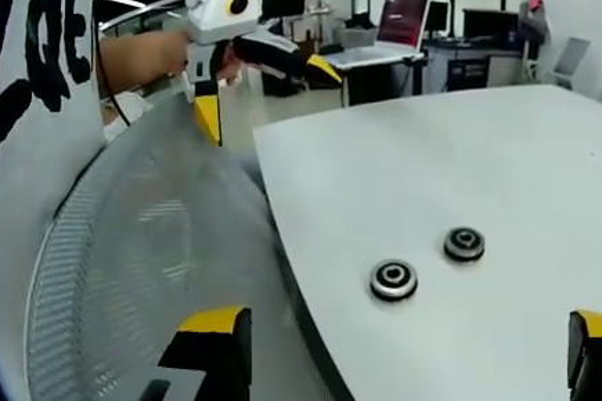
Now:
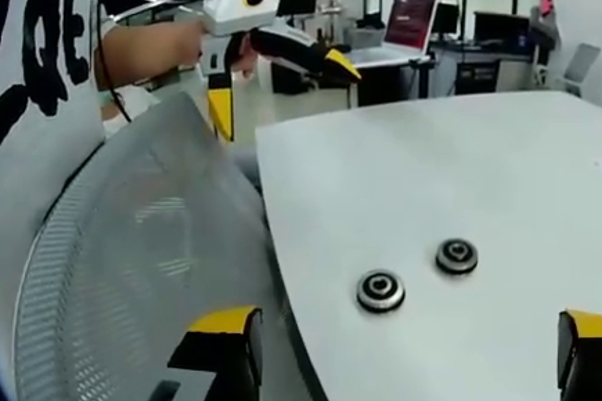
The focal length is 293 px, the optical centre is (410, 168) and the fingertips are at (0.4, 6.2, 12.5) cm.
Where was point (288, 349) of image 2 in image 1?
[298, 343]
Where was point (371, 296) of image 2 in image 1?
[385, 285]
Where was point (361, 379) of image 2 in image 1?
[381, 368]
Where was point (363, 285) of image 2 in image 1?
[376, 274]
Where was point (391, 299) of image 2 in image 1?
[404, 288]
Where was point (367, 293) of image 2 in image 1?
[381, 282]
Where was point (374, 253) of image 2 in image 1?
[382, 244]
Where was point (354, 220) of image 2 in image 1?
[360, 213]
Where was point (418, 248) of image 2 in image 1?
[425, 237]
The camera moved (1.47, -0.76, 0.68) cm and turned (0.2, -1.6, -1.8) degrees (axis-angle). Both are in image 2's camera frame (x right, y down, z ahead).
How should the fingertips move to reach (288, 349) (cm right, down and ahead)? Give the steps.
In image 1: (298, 343)
Lens distortion: too large to triangulate
Depth ≈ 20.2 cm
Right of the camera ≈ -10.6 cm
Down from the camera ≈ 15.6 cm
Offset = (right, down, depth) - fingertips = (-10.6, 15.6, 20.2) - (0.4, 6.2, 12.5) = (-11.0, 9.4, 7.7) cm
Between the fingers? no
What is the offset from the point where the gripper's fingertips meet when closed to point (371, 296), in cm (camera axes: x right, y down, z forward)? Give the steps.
In image 1: (385, 285)
Lens distortion: small
Without the rotation = (385, 285) rotated by (-0.2, 1.6, 1.8) degrees = (390, 285)
Disparity in x = 390 - 371 = 19 px
Pixels from centre = 390 - 410 = -20 px
Depth = (focal length × move right - pixels from centre × move ahead) / disparity = (293 × 1.47 - (-20) × 0.68) / 19 = (430.71 - (-13.6)) / 19 = 444.31 / 19 = 23.4 cm
Right of the camera ≈ -3.4 cm
Down from the camera ≈ 11.1 cm
Offset = (right, down, depth) - fingertips = (-3.4, 11.1, 23.4) - (0.4, 6.2, 12.5) = (-3.8, 4.9, 10.9) cm
Between the fingers? no
